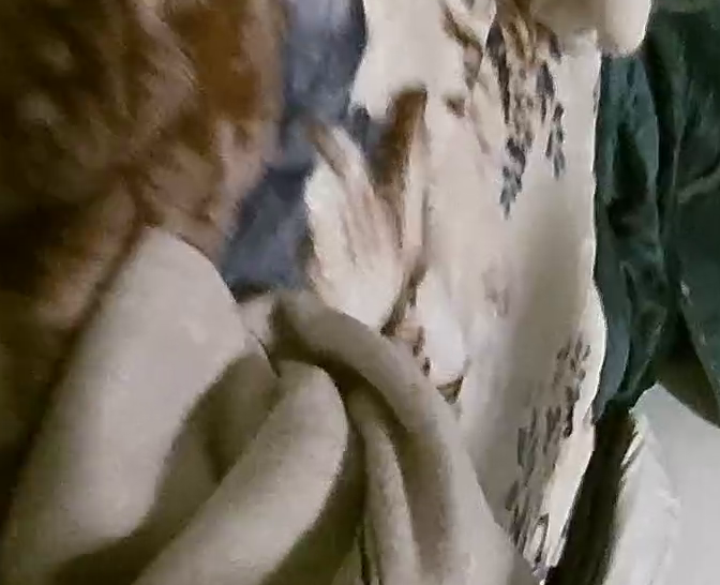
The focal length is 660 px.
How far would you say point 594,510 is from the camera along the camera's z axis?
64.4 cm

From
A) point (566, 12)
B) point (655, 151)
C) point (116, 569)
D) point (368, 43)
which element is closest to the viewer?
point (116, 569)

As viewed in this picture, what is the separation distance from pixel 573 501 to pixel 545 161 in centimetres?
41.5

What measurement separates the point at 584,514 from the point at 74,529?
2.158 feet

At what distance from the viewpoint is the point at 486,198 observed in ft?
0.89

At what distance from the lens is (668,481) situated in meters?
0.77

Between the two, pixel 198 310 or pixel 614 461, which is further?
pixel 614 461

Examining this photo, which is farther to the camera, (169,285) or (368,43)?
(368,43)

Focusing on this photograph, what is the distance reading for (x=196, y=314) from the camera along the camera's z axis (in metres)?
0.11

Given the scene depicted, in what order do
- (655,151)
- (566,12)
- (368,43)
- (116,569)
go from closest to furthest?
(116,569) → (368,43) → (566,12) → (655,151)

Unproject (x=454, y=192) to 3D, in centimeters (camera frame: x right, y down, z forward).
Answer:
(3.5, -3.7, 23.7)

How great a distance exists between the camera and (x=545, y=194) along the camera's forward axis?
14.17 inches

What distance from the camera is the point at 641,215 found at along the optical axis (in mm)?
545

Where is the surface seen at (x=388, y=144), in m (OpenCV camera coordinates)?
(0.009, -0.043, 0.188)

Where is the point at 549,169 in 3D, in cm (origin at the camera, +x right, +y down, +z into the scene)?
(10.8, -7.2, 36.1)

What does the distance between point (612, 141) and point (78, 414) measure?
0.51 meters

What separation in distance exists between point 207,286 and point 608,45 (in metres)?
0.27

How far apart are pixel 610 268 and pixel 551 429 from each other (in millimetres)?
177

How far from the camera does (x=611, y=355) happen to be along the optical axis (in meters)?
0.61

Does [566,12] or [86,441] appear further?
[566,12]

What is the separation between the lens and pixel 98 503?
0.275 feet

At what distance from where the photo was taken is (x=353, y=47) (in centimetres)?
16.6

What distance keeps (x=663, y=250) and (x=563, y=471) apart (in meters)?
0.25
